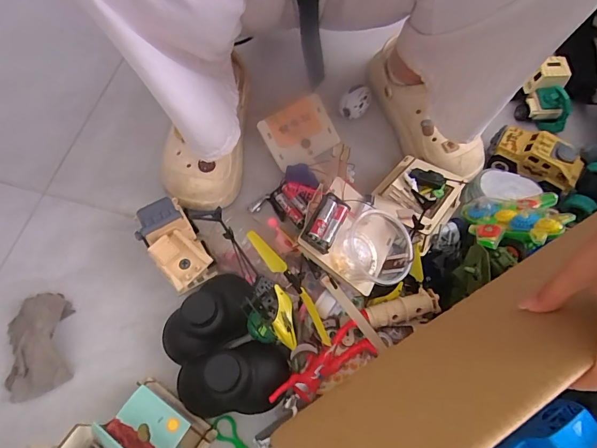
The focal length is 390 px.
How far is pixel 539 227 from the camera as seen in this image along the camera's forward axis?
43.1 centimetres

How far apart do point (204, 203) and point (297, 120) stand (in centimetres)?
17.6

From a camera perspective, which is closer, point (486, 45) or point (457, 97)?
point (486, 45)

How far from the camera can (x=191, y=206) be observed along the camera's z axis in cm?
49.0

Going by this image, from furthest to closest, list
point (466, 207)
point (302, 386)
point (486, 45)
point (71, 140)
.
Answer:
point (71, 140) → point (466, 207) → point (302, 386) → point (486, 45)

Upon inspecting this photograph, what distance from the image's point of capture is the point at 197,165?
1.580ft

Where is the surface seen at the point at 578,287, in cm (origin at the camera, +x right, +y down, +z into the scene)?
(18.4, 4.2, 25.4)

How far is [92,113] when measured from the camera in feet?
1.90

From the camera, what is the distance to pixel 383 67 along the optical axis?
58.1cm

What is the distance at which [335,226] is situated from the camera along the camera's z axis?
404mm

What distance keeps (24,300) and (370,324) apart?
411 mm

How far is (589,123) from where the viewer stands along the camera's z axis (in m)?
0.62

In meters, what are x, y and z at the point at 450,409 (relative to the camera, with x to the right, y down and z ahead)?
(0.096, 0.118, 0.245)

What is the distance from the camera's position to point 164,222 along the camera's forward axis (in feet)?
1.44

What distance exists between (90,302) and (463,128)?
1.570 feet

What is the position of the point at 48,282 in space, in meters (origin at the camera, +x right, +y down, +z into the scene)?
(-0.309, 0.072, 0.478)

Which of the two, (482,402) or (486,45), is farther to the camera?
(486,45)

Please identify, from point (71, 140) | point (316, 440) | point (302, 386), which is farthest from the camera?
point (71, 140)

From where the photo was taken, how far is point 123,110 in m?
0.58

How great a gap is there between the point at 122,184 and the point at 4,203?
0.15 metres

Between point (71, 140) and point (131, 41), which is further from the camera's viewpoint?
point (71, 140)

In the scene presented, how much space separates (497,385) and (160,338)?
353mm

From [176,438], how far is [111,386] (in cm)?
12.8
